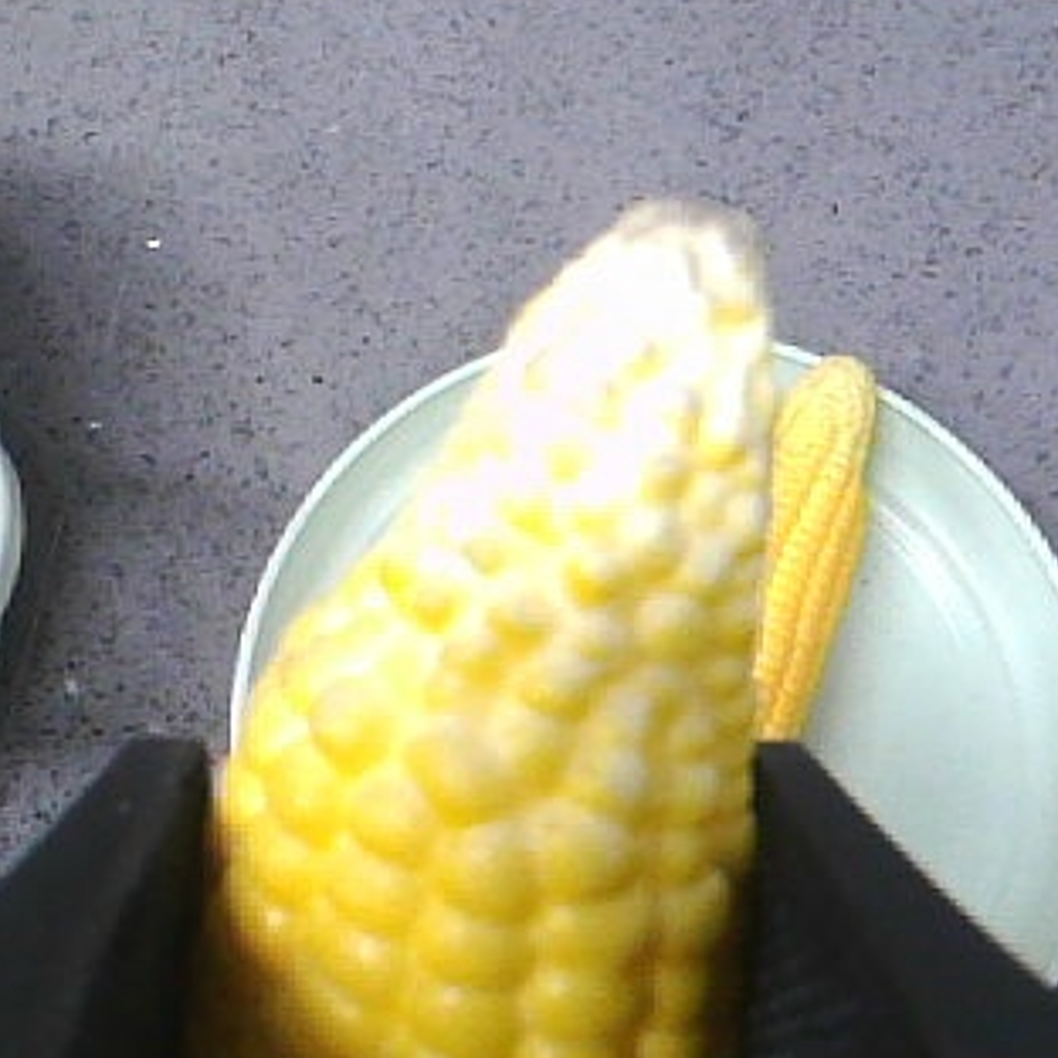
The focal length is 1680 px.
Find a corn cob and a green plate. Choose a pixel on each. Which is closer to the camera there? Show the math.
Corn cob: at (459, 1042), depth ≈ 9.7 cm
Green plate: at (964, 717), depth ≈ 37.8 cm
Depths: 9.7 < 37.8
Closer: corn cob
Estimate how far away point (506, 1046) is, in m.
0.098
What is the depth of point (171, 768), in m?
0.109
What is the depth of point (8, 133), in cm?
48.0
